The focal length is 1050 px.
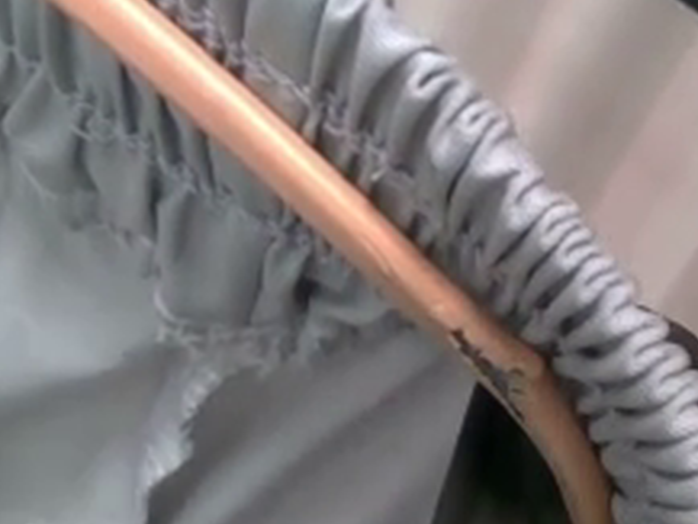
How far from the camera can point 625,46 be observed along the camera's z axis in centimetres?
111.7

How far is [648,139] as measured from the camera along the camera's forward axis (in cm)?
113.4

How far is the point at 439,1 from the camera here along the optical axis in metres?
1.235

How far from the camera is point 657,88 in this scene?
1.109m

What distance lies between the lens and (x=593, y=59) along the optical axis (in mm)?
1145

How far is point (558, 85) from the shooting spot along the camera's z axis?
117.7 centimetres
